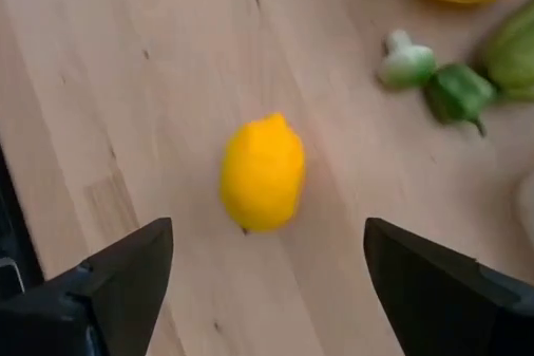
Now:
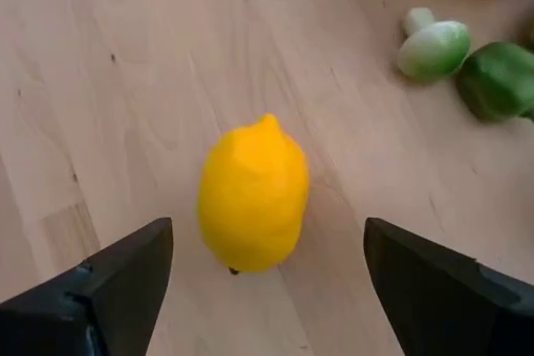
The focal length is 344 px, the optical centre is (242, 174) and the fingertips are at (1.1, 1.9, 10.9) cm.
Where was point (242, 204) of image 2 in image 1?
[254, 185]
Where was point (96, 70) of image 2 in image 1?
[131, 65]
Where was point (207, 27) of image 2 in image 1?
[226, 33]
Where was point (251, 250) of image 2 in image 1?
[259, 217]
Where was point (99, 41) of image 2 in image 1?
[136, 40]
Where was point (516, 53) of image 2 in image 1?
[466, 74]
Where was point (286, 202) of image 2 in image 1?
[288, 184]
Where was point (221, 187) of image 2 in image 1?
[237, 170]
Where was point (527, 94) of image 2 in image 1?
[472, 105]
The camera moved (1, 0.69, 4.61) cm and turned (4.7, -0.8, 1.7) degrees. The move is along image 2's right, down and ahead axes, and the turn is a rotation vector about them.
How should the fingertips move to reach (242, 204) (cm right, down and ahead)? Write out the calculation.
In image 1: (254, 185)
Lens distortion: small
Without the rotation = (254, 185) rotated by (-4.7, 0.8, -1.7) degrees = (260, 213)
Disparity in x = 260 − 242 = 18 px
Pixels from centre = 260 − 242 = 18 px
Depth = (focal length × move right − pixels from centre × move ahead) ÷ disparity = (344 × 1 − 18 × 4.61) ÷ 18 = (344 − 82.98) ÷ 18 = 261.02 ÷ 18 = 14.5 cm
Right of the camera = (x − centre x) × depth ÷ focal length = (242 − 242) × 14.5 ÷ 344 = 0.0 cm
Down from the camera = (y − centre y) × depth ÷ focal length = (204 − 174) × 14.5 ÷ 344 = 1.3 cm
Offset = (right, down, depth) − fingertips = (0.0, 1.3, 14.5) − (1.1, 1.9, 10.9) = (-1.1, -0.6, 3.6) cm
Between the fingers? no
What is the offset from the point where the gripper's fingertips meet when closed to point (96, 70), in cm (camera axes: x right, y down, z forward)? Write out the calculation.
In image 1: (131, 65)
Lens distortion: small
Without the rotation = (131, 65) rotated by (-4.7, 0.8, -1.7) degrees = (136, 99)
Disparity in x = 136 − 96 = 40 px
Pixels from centre = 136 − 242 = -106 px
Depth = (focal length × move right − pixels from centre × move ahead) ÷ disparity = (344 × 1 − (-106) × 4.61) ÷ 40 = (344 − (-488.66)) ÷ 40 = 832.66 ÷ 40 = 20.8 cm
Right of the camera = (x − centre x) × depth ÷ focal length = (96 − 242) × 20.8 ÷ 344 = -8.8 cm
Down from the camera = (y − centre y) × depth ÷ focal length = (70 − 174) × 20.8 ÷ 344 = -6.3 cm
Offset = (right, down, depth) − fingertips = (-8.8, -6.3, 20.8) − (1.1, 1.9, 10.9) = (-9.9, -8.2, 9.9) cm
Between the fingers? no
